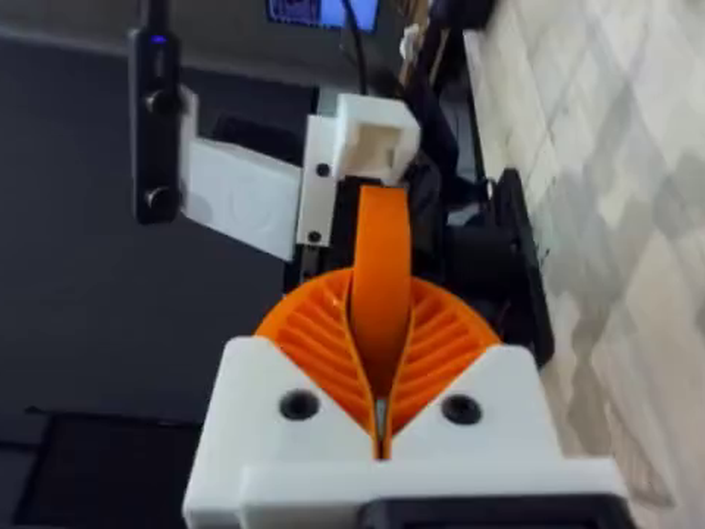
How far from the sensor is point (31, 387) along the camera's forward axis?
85.26 inches

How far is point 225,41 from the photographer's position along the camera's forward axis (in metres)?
3.42

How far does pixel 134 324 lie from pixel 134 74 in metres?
2.23

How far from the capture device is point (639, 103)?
1.063 ft

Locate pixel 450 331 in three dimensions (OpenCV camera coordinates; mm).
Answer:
(30, 21, 166)

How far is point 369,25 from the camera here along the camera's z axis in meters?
1.84

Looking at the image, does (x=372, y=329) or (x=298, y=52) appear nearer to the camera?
(x=372, y=329)

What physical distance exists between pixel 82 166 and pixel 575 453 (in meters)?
3.00

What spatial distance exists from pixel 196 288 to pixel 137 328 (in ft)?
1.00

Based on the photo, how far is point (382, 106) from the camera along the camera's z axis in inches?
10.02

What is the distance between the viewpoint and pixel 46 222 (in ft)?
8.58

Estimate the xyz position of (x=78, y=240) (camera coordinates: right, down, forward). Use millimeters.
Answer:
(-1304, -116, 2584)

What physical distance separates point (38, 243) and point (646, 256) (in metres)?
2.78

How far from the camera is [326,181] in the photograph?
28.9 cm

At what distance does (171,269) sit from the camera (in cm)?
255.0

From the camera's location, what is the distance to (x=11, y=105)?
3.01 metres

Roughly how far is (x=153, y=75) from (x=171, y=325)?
2200 mm

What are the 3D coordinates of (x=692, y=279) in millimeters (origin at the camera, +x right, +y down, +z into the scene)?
(168, 8, 262)

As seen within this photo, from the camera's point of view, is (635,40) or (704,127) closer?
(704,127)

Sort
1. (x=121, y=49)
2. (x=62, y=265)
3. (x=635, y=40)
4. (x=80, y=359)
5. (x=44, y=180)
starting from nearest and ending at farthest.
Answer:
1. (x=635, y=40)
2. (x=80, y=359)
3. (x=62, y=265)
4. (x=44, y=180)
5. (x=121, y=49)

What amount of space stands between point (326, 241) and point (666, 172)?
0.19 m

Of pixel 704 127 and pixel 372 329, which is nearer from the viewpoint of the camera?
pixel 372 329

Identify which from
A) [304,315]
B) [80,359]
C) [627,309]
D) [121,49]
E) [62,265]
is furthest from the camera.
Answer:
[121,49]
